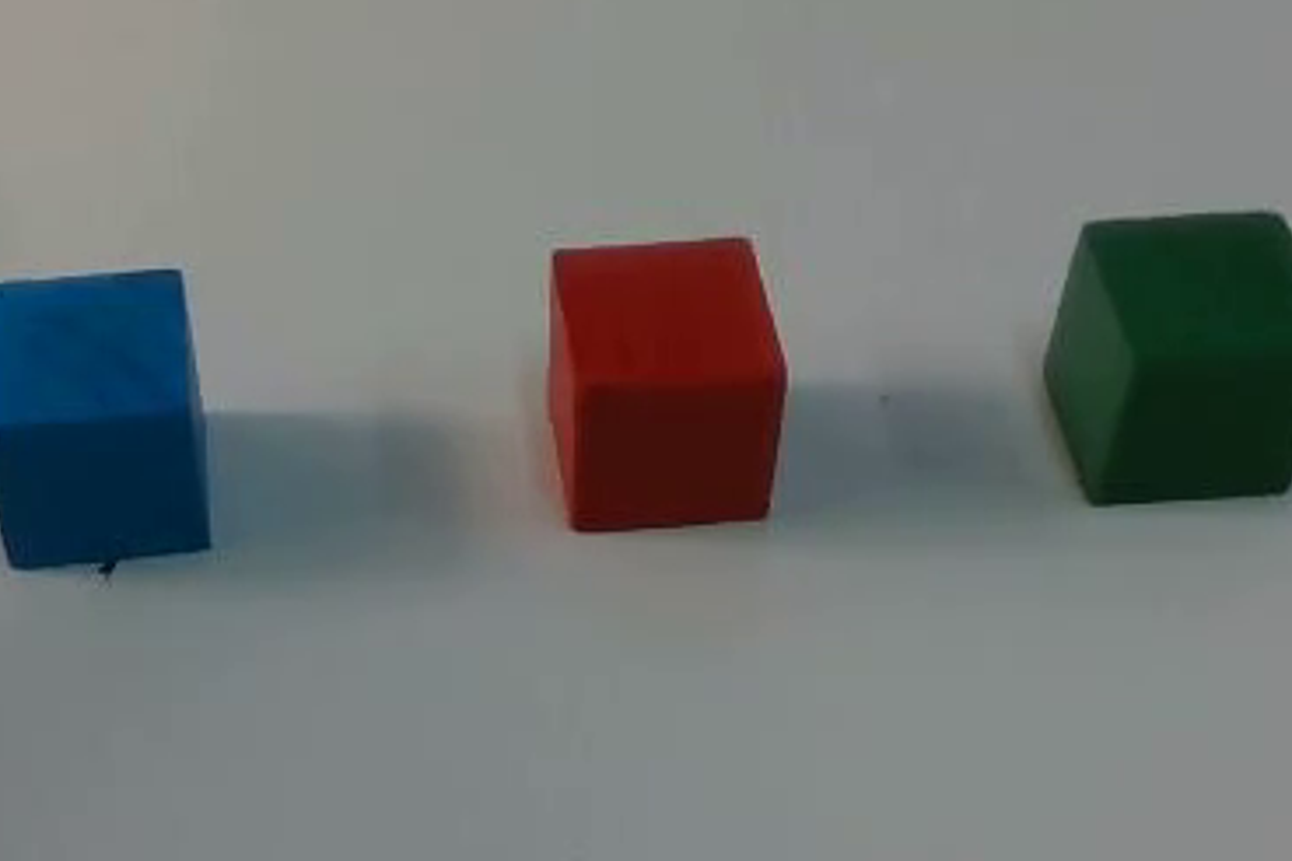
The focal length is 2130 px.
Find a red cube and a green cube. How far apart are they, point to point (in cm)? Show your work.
Red cube: at (667, 379), depth ≈ 47.2 cm
Green cube: at (1192, 348), depth ≈ 47.2 cm
Difference in the image plane ≈ 11.5 cm
Depth difference = 47.2 - 47.2 = 0.0 cm
Straight-line distance = sqrt(difference in the image plane^2 + depth difference^2) = sqrt(11.5^2 + 0.0^2) = 11.5 cm
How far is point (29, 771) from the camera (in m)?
0.468
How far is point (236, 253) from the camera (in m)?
0.581
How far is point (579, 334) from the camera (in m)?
0.481
